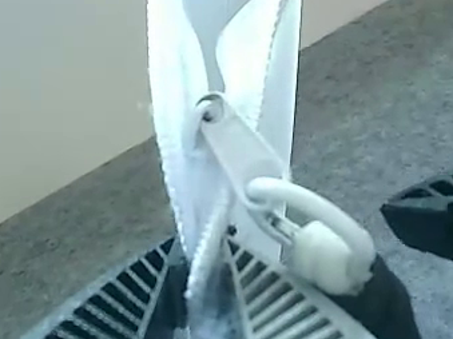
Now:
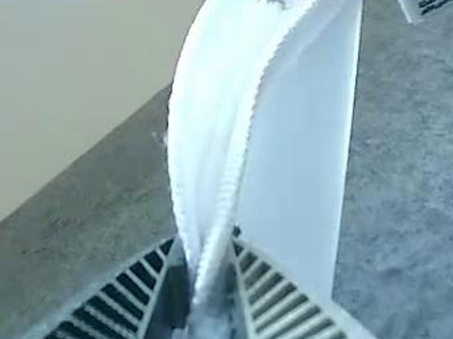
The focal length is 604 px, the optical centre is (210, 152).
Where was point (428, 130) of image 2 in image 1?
out of view
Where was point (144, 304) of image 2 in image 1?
on the gripper
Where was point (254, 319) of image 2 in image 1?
on the gripper
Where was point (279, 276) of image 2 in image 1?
on the gripper
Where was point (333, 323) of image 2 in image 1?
on the gripper
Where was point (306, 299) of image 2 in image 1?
on the gripper
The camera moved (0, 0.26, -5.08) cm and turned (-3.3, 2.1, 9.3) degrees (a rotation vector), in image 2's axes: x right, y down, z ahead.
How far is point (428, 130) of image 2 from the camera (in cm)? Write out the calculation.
Match in image 1: out of view, so can't triangulate
Depth by eye ≈ 37.4 cm
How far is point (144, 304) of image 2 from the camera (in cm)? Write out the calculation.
Match in image 1: it moves with the camera, so can't triangulate
Depth by eye ≈ 11.2 cm
